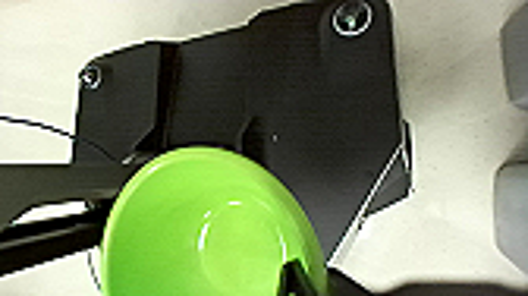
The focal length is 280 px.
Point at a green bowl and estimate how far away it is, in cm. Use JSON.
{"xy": [209, 225], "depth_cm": 17.5}
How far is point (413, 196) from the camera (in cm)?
62.9
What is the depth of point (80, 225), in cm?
27.7
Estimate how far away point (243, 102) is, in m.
0.498
